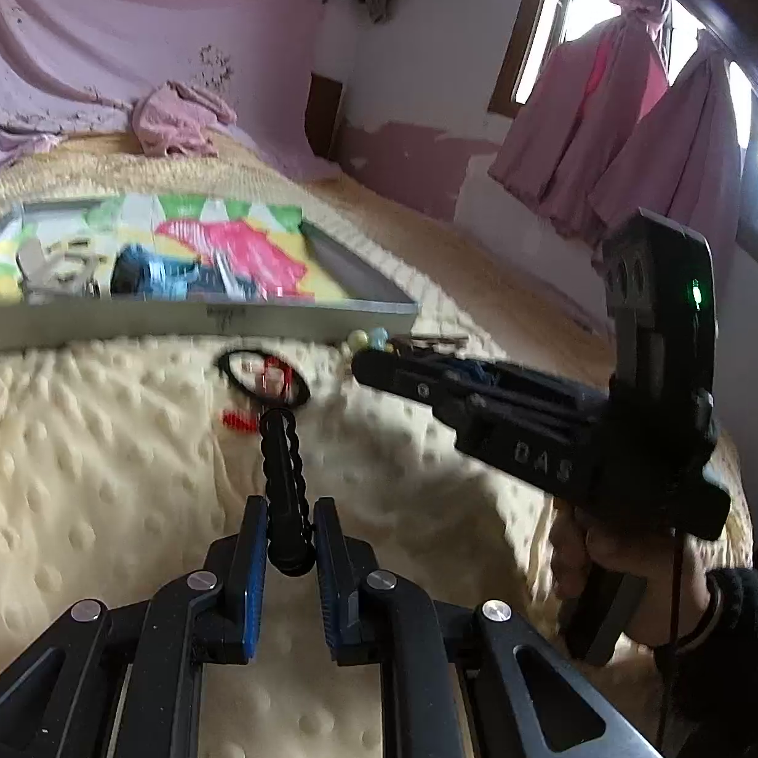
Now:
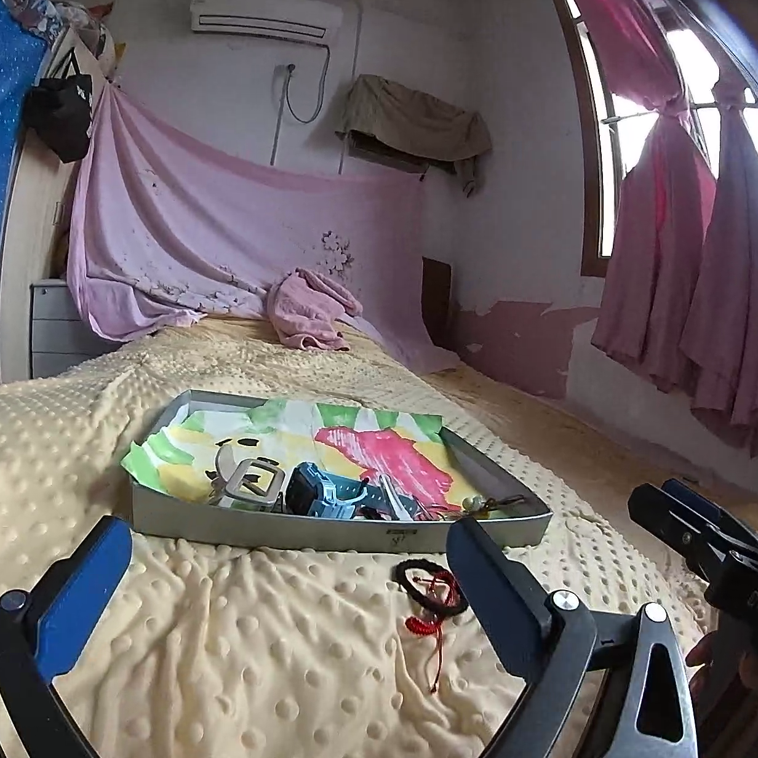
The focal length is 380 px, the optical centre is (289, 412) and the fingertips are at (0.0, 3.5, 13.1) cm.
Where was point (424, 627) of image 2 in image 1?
[246, 424]
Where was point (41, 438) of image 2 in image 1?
out of view
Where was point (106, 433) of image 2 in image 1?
out of view
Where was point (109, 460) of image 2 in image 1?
out of view
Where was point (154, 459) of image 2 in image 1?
out of view
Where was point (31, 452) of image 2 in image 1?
out of view
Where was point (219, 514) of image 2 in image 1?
[24, 313]
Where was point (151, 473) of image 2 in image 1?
out of view
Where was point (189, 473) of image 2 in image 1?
[8, 284]
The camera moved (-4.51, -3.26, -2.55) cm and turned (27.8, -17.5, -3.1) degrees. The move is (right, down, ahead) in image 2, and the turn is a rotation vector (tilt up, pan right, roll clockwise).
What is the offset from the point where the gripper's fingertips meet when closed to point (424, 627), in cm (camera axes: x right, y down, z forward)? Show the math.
In image 1: (246, 424)
Lens distortion: too large to triangulate
Depth ~ 17.6 cm
Right of the camera ~ 7.5 cm
Down from the camera ~ 11.9 cm
From the fingertips = (right, down, depth) - fingertips = (7.5, 11.9, 17.6) - (0.0, 3.5, 13.1) = (7.5, 8.4, 4.5) cm
Between the fingers? no
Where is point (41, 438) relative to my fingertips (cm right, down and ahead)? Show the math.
In image 1: out of view, so can't triangulate
Depth ~ 27.3 cm
Right of the camera ~ -21.1 cm
Down from the camera ~ 2.3 cm
From the fingertips = (right, down, depth) - fingertips = (-21.1, 2.3, 27.3) - (0.0, 3.5, 13.1) = (-21.1, -1.2, 14.2) cm
Between the fingers? no
